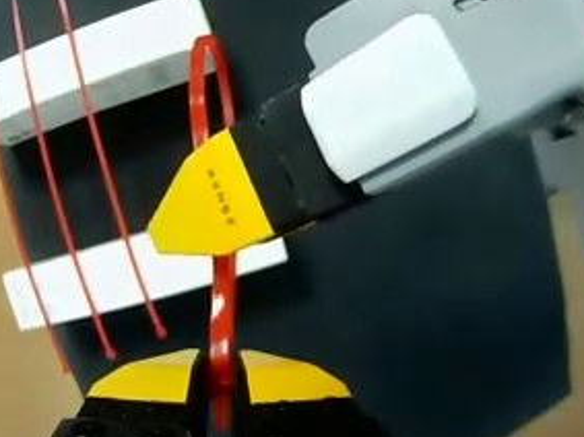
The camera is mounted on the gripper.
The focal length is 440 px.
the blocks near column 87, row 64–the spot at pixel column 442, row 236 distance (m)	0.46
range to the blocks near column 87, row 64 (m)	0.37
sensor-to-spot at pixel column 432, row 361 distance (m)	0.55
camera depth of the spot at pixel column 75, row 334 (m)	0.48
